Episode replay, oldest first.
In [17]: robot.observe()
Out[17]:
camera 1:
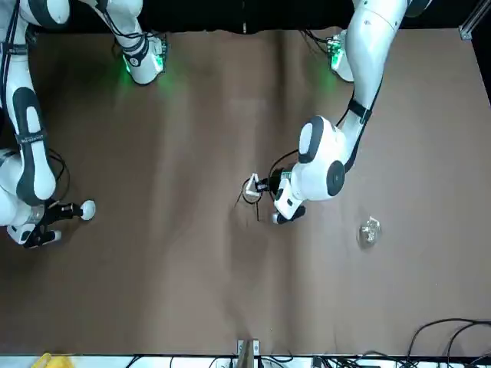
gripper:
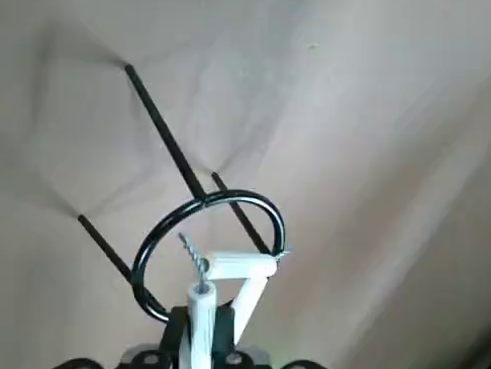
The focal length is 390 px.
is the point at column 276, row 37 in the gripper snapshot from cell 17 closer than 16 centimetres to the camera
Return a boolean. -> False
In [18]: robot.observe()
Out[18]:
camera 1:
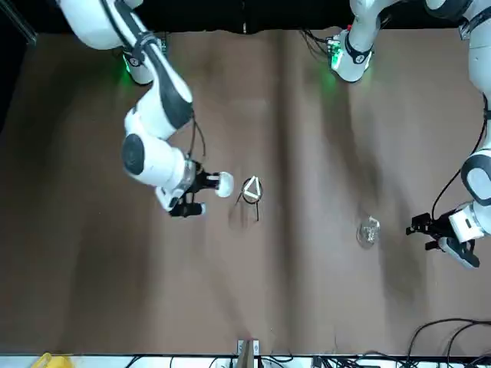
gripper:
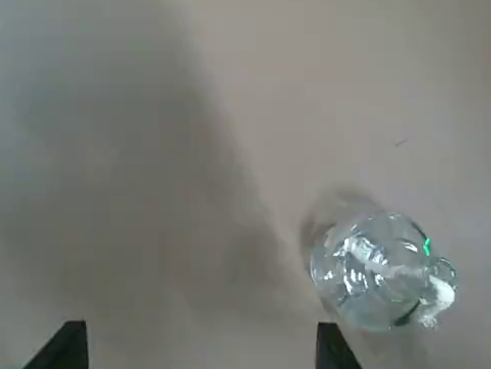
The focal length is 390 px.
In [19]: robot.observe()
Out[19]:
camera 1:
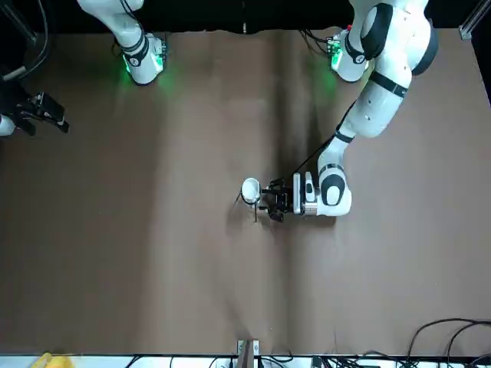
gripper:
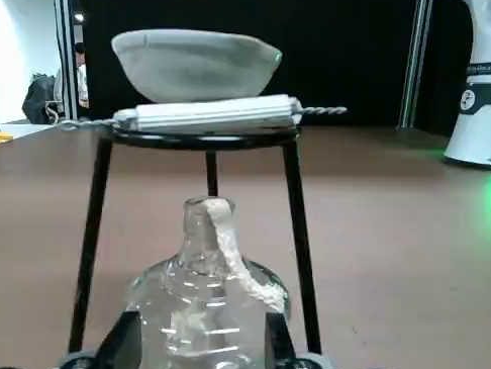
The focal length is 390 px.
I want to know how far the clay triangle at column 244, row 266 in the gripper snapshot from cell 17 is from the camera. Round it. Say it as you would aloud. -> Sixteen centimetres
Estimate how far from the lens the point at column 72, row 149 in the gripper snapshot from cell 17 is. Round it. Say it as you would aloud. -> Twenty-five centimetres
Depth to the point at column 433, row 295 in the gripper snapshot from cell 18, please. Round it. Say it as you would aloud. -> Twenty-one centimetres
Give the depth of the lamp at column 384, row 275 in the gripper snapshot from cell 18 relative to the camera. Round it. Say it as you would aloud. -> Twenty-five centimetres
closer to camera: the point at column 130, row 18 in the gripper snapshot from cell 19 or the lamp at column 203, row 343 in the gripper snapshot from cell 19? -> The lamp at column 203, row 343 in the gripper snapshot from cell 19
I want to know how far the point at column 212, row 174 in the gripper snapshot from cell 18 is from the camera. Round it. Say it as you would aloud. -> Twenty-seven centimetres
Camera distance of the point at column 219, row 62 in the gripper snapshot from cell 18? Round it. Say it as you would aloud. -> Twenty-eight centimetres
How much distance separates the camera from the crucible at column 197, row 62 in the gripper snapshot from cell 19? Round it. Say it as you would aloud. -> Twelve centimetres
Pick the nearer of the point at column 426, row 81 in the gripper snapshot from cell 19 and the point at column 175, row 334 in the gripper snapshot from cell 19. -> The point at column 175, row 334 in the gripper snapshot from cell 19
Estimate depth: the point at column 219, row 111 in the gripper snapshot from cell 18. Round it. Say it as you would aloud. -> Twenty-seven centimetres
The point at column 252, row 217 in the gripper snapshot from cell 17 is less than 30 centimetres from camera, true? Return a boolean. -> False
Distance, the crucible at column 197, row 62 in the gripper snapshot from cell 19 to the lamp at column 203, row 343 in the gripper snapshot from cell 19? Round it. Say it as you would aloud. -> Ten centimetres
